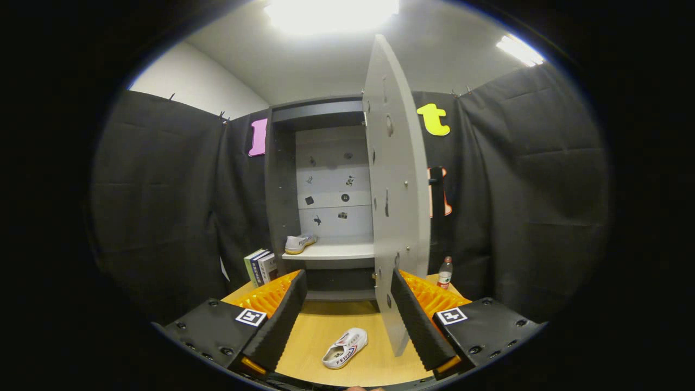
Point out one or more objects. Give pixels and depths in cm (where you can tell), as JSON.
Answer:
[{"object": "counter", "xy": [326, 326], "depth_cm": 11.5}, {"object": "open grey cabinet door", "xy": [395, 179]}, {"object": "grey shoe cabinet", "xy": [326, 162], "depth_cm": 19.4}, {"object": "light shelf", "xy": [336, 251], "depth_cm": 14.6}]

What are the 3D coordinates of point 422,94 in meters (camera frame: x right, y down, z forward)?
(0.104, -0.183, 0.202)

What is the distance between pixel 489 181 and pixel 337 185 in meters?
0.19

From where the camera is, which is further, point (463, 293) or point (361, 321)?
point (463, 293)

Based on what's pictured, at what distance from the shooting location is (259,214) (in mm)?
217

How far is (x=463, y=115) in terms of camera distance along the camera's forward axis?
7.51 inches

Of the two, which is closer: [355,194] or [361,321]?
[361,321]

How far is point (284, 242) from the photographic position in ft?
0.47

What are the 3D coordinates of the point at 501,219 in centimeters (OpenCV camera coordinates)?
(18.8, 2.4, 16.5)

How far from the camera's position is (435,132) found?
20.2 cm

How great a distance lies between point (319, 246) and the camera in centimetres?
16.2

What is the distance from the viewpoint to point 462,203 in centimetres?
19.5

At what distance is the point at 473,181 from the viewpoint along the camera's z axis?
0.620 ft

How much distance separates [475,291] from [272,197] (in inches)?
11.89

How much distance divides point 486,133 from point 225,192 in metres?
0.38

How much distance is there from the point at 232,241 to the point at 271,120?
200 mm

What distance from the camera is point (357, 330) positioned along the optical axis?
103 mm

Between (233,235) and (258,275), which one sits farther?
(233,235)
